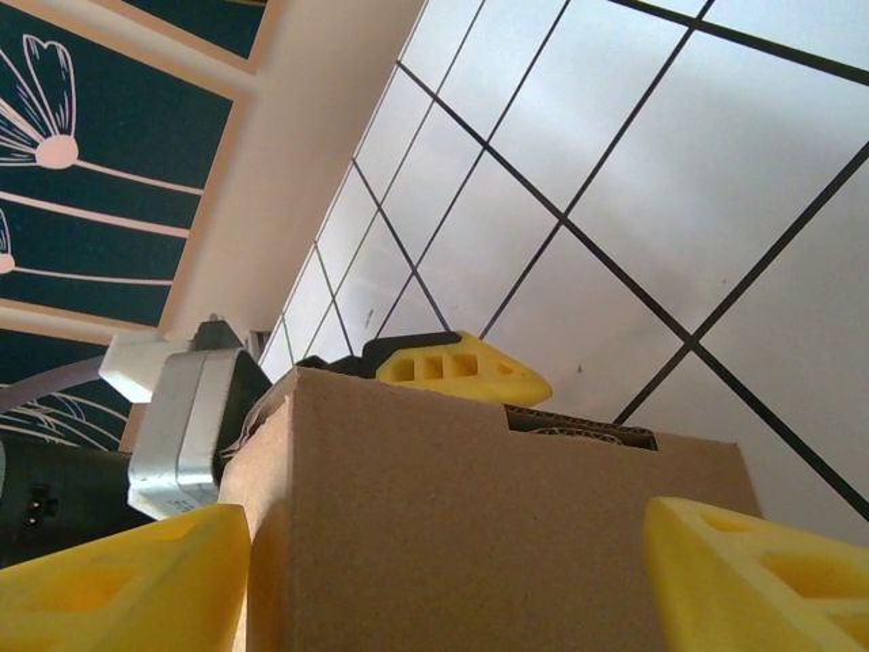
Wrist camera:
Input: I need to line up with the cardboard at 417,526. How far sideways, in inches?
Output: Left 0.2 in
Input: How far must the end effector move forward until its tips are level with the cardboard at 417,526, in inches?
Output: Approximately 0.5 in
